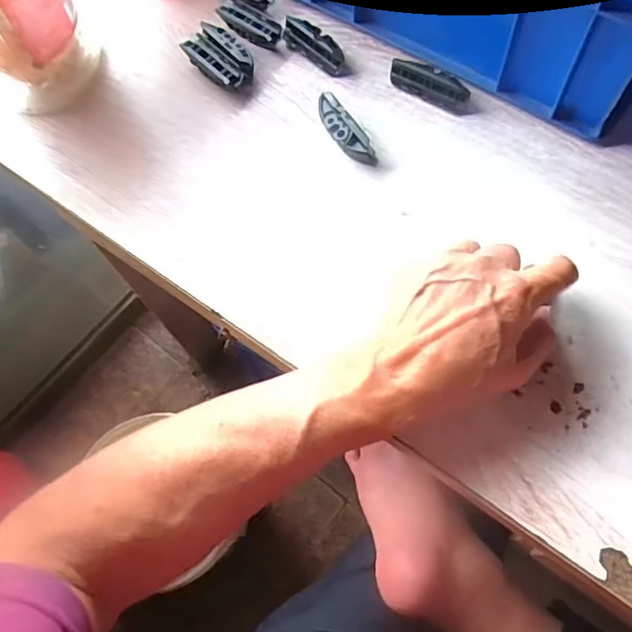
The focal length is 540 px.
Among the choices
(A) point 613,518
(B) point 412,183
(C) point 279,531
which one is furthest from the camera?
(C) point 279,531

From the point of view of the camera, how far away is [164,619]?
1.009m

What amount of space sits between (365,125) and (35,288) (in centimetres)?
106.2

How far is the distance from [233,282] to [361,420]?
155 mm

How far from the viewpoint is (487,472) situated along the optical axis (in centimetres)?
33.2

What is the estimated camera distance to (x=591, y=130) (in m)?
0.416

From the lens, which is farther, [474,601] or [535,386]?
[474,601]

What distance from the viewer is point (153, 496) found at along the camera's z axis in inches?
11.35

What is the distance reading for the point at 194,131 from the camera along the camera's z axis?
1.508 ft

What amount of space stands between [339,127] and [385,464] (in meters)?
0.321

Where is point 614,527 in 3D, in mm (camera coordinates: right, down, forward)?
(175, 123, 315)

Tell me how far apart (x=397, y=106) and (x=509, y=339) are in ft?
0.800

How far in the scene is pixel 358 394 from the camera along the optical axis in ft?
0.983

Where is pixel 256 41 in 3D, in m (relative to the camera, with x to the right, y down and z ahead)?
(-0.054, -0.247, 0.485)

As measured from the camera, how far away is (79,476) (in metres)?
0.294

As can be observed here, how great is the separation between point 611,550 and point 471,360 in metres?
0.139

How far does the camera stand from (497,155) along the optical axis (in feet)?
1.399

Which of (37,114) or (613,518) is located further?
(37,114)

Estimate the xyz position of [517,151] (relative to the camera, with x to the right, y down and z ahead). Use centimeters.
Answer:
(15.9, -13.0, 42.6)

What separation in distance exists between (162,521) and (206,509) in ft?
0.077

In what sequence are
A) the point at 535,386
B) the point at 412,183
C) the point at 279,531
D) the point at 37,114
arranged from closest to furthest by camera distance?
the point at 535,386
the point at 412,183
the point at 37,114
the point at 279,531

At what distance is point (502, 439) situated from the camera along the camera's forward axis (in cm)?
33.5

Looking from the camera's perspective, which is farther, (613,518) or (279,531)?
(279,531)
